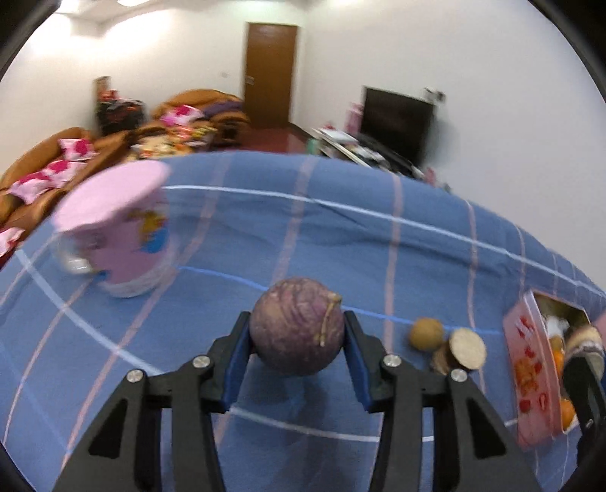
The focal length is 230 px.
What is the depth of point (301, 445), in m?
0.095
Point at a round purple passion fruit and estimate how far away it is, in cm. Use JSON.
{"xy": [297, 325], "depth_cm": 8.9}
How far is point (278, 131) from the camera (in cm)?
360.3
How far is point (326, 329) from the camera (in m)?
0.091
